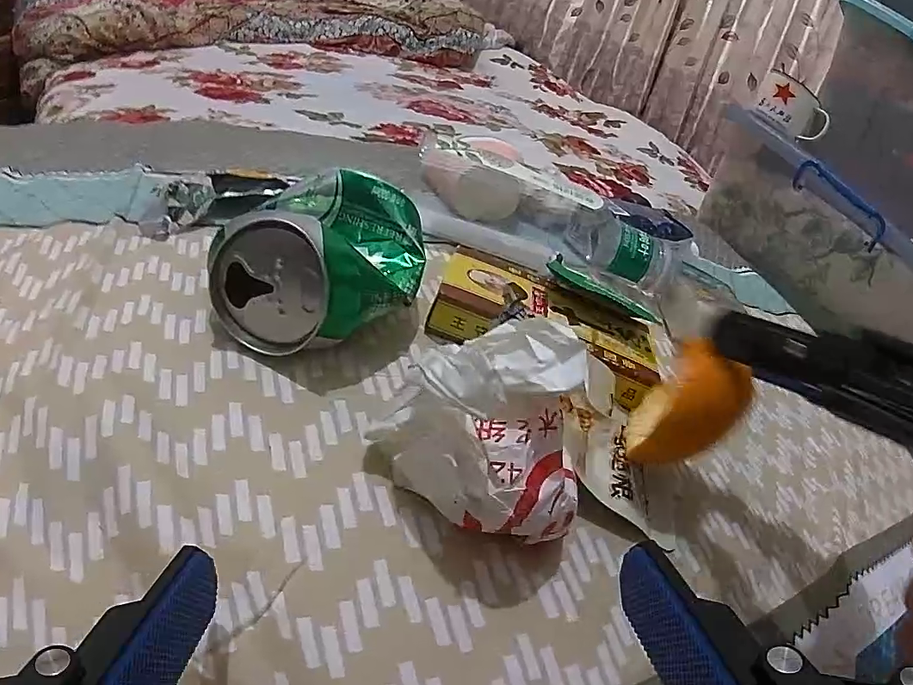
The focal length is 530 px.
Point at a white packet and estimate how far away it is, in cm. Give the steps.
Position in the image: (471, 436)
Edge pixels: (468, 527), (481, 336)
Size in the image = √((481 − 468)² + (527 − 336)²) = 191 px
True size ≈ 6.0 cm
Depth = focal length × true size ÷ size in the image = 530 × 6.0 ÷ 191 = 16.6 cm
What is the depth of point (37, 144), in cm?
31.7
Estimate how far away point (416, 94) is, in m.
0.959
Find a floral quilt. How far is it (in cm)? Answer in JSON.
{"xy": [294, 87], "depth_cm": 82.1}
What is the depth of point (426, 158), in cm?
29.8
